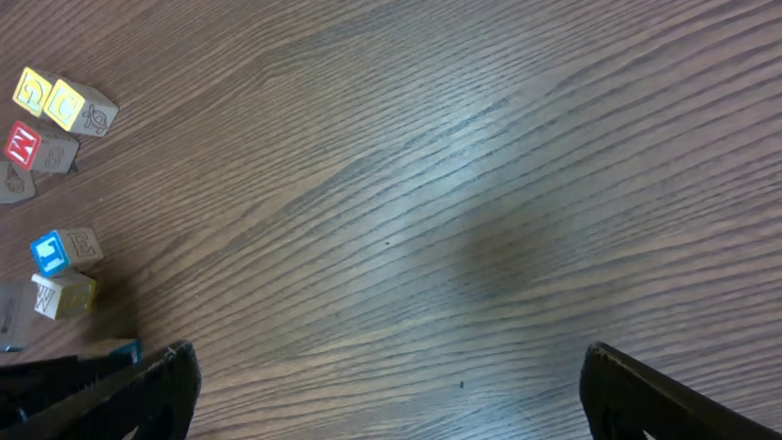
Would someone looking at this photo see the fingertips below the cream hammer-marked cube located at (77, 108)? Yes.
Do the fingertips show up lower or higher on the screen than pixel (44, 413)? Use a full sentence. The fingertips are higher in the 2D image.
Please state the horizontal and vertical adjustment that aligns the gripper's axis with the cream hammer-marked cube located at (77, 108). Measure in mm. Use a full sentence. Centering the claw on the cream hammer-marked cube located at (77, 108) means moving it 235 mm left and 24 mm up.
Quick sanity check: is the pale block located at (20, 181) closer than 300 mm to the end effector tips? No
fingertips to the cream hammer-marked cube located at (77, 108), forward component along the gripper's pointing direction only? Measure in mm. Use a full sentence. Looking down the gripper's axis, the fingertips are behind the cream hammer-marked cube located at (77, 108) by 230 mm.
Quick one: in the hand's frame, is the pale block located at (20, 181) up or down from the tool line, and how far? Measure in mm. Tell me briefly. Move the gripper 39 mm down.
